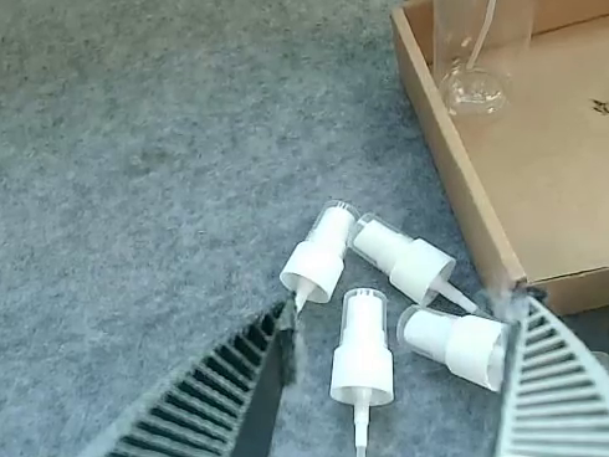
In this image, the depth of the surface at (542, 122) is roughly 26.2 centimetres.
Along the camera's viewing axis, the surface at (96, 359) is 24.3 centimetres out.
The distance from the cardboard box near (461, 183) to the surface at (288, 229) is 8.3 centimetres.
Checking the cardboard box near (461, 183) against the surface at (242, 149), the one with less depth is the cardboard box near (461, 183).
